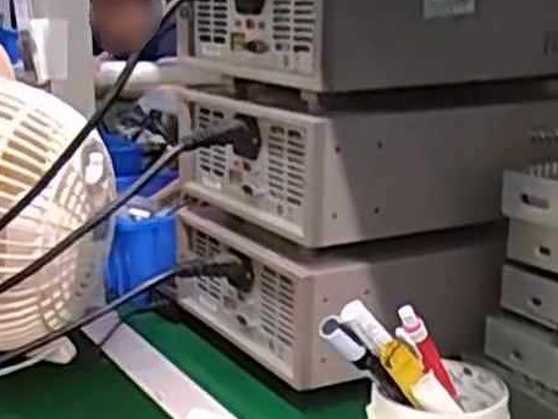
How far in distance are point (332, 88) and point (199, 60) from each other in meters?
0.189

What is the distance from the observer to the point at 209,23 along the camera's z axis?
76.5cm

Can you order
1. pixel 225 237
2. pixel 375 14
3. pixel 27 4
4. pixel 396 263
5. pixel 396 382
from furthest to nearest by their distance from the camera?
pixel 27 4
pixel 225 237
pixel 396 263
pixel 375 14
pixel 396 382

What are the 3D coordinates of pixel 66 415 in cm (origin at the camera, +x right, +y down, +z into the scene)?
(-15.7, 15.2, 66.8)

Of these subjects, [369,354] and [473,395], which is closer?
[369,354]

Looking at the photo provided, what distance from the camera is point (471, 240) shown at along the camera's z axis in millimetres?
714

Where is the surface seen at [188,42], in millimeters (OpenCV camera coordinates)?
(-77, -141, 793)

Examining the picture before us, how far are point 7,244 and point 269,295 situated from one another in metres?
0.202

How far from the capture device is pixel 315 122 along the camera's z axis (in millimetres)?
632

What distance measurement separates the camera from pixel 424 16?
64.7cm

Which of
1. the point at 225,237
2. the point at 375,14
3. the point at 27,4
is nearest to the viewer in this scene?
the point at 375,14

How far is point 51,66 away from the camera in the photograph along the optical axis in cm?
87.5

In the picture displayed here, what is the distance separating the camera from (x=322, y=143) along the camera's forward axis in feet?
2.089

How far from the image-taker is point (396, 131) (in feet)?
2.200

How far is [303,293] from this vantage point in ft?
2.170

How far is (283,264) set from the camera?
0.695 meters

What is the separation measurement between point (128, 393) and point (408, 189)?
0.262 m

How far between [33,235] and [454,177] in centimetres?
31.4

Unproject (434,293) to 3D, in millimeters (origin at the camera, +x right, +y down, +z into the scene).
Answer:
(117, 64, 709)

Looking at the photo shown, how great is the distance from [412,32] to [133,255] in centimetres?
39.9

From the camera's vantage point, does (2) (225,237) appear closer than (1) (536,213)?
No

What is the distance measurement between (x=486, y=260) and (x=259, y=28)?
0.246 m
